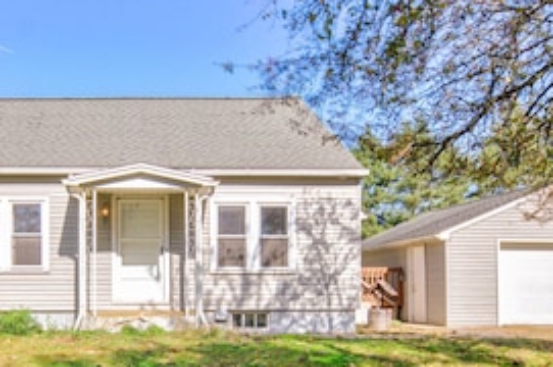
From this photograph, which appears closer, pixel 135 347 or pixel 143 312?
pixel 135 347

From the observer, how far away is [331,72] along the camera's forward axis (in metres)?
5.33

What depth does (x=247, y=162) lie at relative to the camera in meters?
12.3

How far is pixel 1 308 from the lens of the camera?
33.7 feet

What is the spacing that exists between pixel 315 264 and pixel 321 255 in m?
0.22

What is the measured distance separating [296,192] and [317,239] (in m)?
1.10

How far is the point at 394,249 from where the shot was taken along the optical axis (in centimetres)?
1910

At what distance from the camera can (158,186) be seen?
35.0ft

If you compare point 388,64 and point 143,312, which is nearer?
point 388,64

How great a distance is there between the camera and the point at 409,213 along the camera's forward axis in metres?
35.1

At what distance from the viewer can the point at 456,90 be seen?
18.9 feet

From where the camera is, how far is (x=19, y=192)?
10.9 meters

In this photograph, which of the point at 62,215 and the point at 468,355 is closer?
the point at 468,355

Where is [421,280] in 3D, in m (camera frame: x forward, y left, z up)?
(16.94, -3.92, -2.89)

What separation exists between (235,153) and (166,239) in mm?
2470

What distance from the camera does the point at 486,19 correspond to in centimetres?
533

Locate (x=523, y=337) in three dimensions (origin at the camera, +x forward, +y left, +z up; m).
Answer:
(12.08, -4.71, -3.17)

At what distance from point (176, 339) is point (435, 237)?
29.7 feet

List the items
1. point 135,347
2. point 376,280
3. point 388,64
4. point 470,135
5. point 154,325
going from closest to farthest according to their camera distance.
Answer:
point 388,64 < point 470,135 < point 135,347 < point 154,325 < point 376,280

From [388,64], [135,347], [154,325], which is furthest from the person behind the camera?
[154,325]

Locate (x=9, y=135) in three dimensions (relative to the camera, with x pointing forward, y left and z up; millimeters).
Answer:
(11961, 6133, 1156)

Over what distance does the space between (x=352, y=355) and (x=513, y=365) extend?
76.7 inches

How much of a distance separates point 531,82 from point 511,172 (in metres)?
1.81
